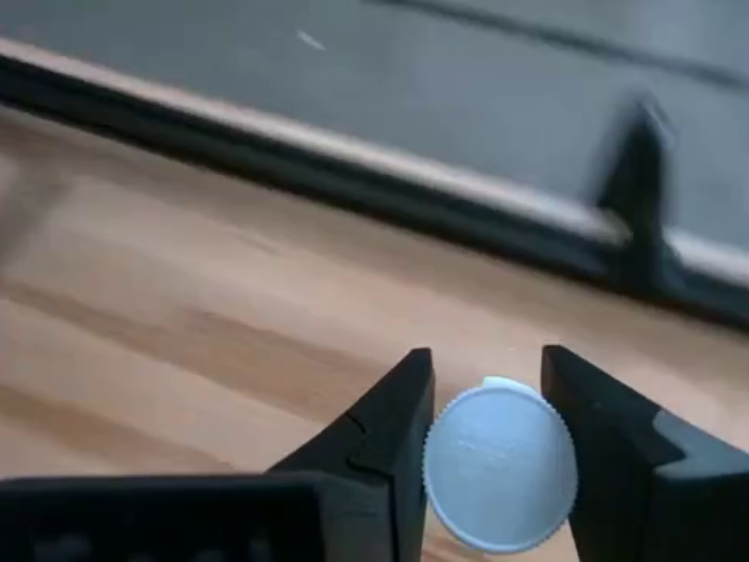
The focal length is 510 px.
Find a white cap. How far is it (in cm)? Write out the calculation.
Position in the image: (498, 450)
Edges: (443, 410), (560, 527)
Apparent span = √((560 - 443)² + (527 - 410)²) = 165 px
Physical span ≈ 2.5 cm
Depth = focal length × physical span / apparent span = 510 × 2.5 / 165 = 7.7 cm
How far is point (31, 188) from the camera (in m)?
0.250
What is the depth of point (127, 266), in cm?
23.1
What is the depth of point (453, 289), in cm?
22.8
